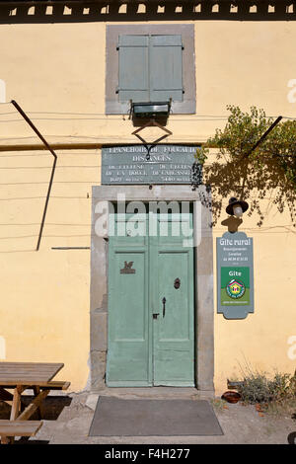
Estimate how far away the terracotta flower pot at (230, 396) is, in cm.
503.5
